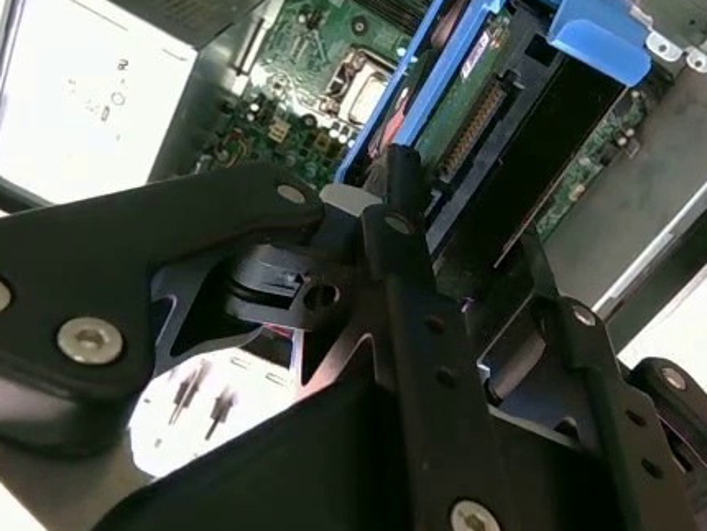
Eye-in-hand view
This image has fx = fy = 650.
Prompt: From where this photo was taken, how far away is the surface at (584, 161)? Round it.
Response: 0.44 m

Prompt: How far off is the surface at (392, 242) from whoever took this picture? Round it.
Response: 0.11 m

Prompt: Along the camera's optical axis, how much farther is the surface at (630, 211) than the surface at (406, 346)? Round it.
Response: 0.30 m

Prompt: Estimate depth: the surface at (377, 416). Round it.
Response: 0.08 m

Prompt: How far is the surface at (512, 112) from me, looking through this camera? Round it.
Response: 0.13 m

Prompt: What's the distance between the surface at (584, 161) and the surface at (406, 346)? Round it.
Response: 0.40 m

